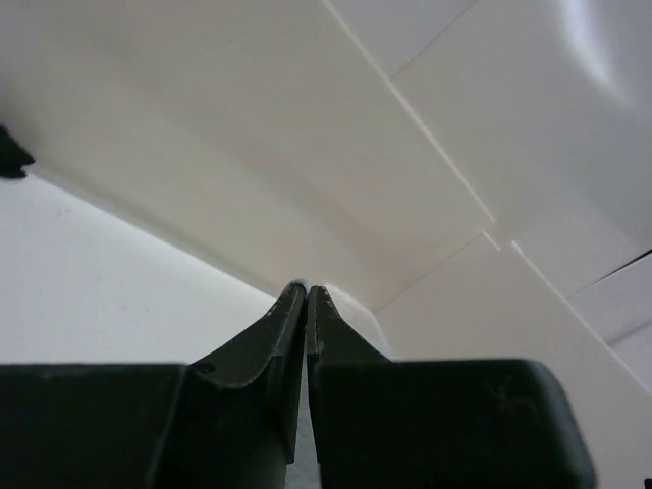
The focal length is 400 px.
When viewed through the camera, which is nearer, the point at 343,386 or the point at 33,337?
the point at 343,386

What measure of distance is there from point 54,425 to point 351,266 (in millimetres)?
1038

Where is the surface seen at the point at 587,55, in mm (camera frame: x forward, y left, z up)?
(787, -538, 390)

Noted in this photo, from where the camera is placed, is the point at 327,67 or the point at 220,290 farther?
the point at 220,290

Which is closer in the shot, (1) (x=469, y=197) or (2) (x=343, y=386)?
(2) (x=343, y=386)

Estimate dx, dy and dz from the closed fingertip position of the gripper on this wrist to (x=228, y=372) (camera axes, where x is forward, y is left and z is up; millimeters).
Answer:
(-78, 11, -5)

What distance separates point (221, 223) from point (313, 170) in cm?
23.2

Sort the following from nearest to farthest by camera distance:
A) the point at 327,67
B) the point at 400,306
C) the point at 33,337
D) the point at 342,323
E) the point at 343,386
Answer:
the point at 343,386, the point at 342,323, the point at 33,337, the point at 327,67, the point at 400,306

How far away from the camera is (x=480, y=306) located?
1.013m

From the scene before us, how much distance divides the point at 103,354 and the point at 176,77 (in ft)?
1.461

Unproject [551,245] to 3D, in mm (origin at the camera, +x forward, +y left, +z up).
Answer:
(1168, -691, 16)

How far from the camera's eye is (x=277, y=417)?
0.229 feet

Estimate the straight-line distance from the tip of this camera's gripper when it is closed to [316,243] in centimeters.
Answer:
82.7

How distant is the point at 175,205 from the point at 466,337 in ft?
2.501

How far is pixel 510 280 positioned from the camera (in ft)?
3.247

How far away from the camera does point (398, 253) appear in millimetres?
1067

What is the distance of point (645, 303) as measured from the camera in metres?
1.359

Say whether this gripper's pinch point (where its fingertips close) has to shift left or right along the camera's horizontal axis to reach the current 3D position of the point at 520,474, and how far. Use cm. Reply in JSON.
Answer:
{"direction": "right", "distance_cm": 1.9}

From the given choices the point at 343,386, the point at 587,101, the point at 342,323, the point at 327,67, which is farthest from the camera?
the point at 587,101

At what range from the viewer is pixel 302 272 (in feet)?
3.396

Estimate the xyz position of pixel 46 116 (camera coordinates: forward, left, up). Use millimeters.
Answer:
(646, 447, 220)

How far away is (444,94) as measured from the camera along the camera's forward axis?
779 mm

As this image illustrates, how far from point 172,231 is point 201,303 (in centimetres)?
17.6

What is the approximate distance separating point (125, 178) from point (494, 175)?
2.664 feet

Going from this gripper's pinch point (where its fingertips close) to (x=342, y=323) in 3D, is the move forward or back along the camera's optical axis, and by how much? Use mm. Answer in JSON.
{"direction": "back", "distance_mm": 46}

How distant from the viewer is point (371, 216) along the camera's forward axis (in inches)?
37.49

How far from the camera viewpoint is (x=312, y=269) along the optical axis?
3.392 ft
